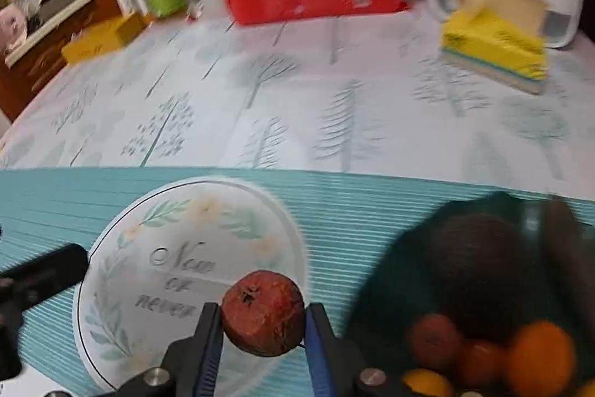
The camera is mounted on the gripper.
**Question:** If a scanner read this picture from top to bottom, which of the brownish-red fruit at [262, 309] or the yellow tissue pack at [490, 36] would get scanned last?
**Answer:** The brownish-red fruit.

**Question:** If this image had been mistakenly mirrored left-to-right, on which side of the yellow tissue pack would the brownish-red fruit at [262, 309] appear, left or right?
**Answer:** Right.

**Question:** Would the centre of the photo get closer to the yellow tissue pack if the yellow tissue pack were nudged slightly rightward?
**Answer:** No.

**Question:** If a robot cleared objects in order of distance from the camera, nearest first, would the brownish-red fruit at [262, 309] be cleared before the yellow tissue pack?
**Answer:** Yes.

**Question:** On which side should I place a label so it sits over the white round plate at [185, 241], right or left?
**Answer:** Left.

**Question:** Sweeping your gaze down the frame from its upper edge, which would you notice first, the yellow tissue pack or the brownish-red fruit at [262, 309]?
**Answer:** The yellow tissue pack.

